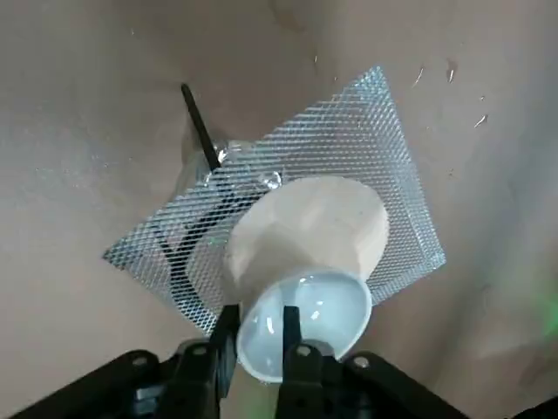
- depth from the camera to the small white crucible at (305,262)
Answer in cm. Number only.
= 14.3
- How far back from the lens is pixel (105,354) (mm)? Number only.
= 315
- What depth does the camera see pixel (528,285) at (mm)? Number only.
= 530
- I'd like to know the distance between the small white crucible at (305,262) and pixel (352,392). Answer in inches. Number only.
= 2.2
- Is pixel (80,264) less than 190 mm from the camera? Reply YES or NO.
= NO
